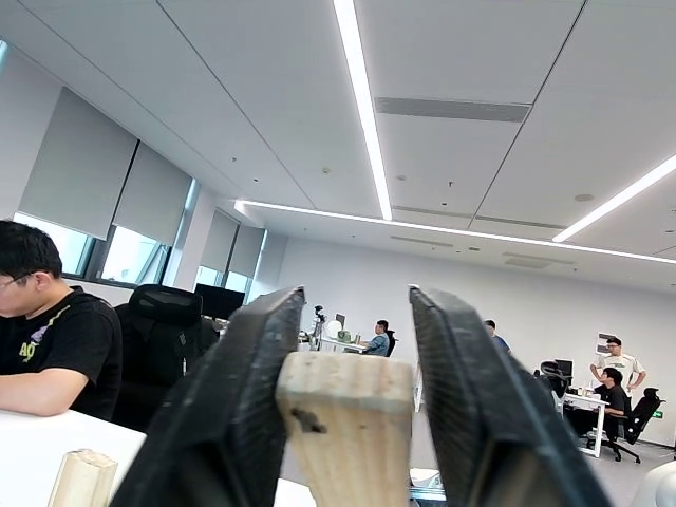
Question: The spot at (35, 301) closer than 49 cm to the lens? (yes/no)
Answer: No.

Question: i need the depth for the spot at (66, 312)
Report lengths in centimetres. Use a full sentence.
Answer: From the lens, the spot at (66, 312) is about 93.7 cm away.

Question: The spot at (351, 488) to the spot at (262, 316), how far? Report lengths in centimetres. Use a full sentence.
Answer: The distance of the spot at (351, 488) from the spot at (262, 316) is about 5.6 cm.

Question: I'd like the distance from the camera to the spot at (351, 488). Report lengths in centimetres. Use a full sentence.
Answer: The estimated depth of the spot at (351, 488) from the camera is 8.8 cm.

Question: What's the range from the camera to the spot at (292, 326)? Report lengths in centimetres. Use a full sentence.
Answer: Along the camera's viewing axis, the spot at (292, 326) is 8.3 cm out.

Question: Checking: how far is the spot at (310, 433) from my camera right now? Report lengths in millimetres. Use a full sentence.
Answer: In camera coordinates, the spot at (310, 433) has a depth of 74 mm.

